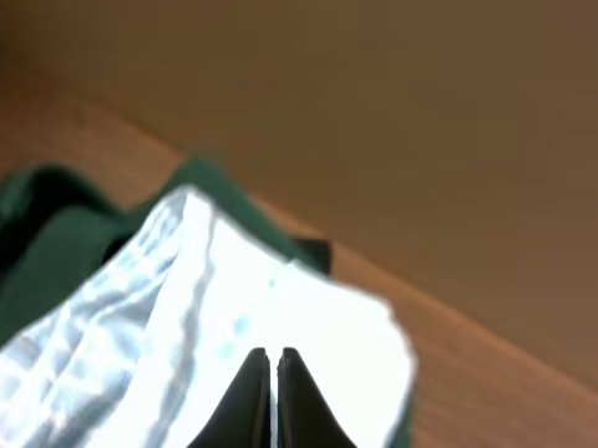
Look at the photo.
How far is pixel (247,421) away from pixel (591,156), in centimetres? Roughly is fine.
23cm.
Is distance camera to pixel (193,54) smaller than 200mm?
No.
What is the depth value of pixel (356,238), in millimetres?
330mm.
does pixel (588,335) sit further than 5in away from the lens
Yes.
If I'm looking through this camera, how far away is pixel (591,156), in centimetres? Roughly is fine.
21cm.
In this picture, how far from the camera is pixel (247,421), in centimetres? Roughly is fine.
6cm.
